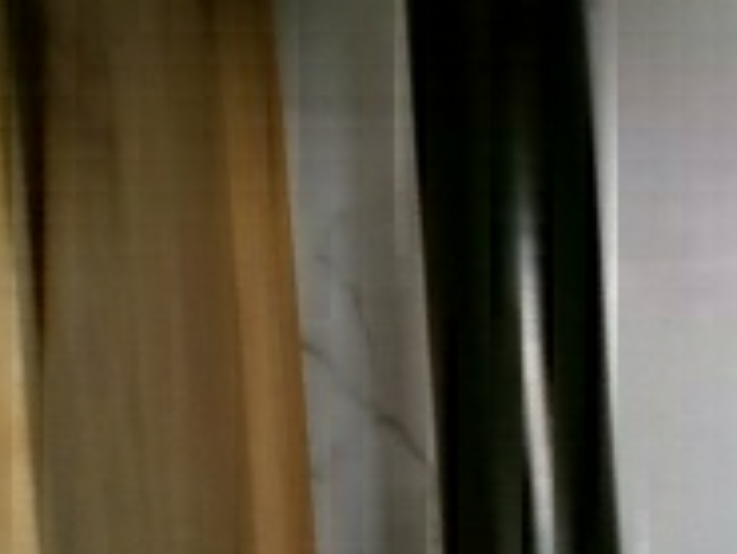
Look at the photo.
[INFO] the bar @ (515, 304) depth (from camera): 13.6 cm
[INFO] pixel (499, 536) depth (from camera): 13.8 cm
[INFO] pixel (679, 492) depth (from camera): 22.5 cm
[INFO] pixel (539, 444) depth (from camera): 13.7 cm
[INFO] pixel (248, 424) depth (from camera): 20.1 cm
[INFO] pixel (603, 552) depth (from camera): 13.9 cm
